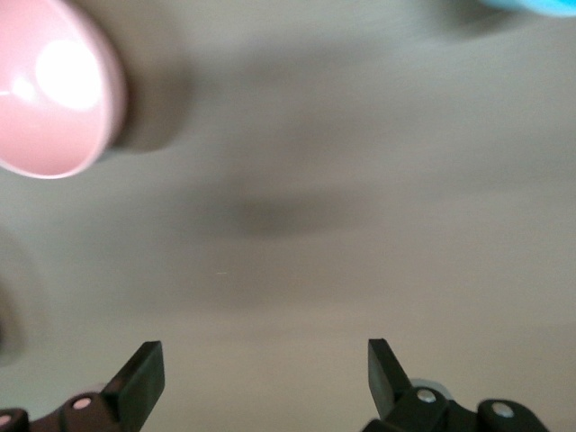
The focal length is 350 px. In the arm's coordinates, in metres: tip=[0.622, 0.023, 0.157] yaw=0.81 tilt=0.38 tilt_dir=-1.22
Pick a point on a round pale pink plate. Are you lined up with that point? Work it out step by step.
Round pale pink plate: at (63, 85)
Going straight down, the gripper lands at: (307, 204)
Error right in the picture ≈ -0.203 m
Error up in the picture ≈ 0.099 m
Picture right, in the arm's axes = (cos(yaw), sin(yaw)) = (cos(0.81), sin(0.81)) = (0.689, 0.724)
Picture up, in the arm's axes = (-sin(yaw), cos(yaw)) = (-0.724, 0.689)
Move = error right * picture right + error up * picture up = -0.203 * (0.689, 0.724) + 0.099 * (-0.724, 0.689) = (-0.212, -0.079) m
Target = tip + move = (0.622, 0.023) + (-0.212, -0.079) = (0.410, -0.056) m
Distance to move = sqrt((-0.212)^2 + (-0.079)^2) = 0.226 m
Lined up (within 0.02 m)? 0.226 >= 0.02, so no
